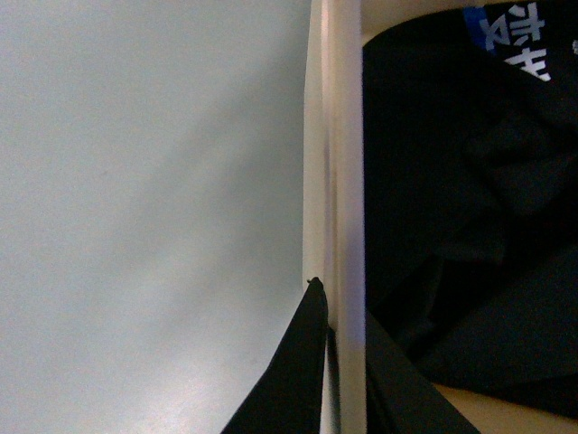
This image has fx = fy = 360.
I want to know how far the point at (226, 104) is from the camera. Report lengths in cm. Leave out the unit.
27.5

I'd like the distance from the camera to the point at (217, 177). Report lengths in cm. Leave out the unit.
27.2

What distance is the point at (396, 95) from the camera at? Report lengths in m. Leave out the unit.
0.224

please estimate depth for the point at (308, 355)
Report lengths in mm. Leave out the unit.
69

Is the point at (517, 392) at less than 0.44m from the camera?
Yes

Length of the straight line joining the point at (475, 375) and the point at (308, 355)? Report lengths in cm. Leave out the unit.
16.6

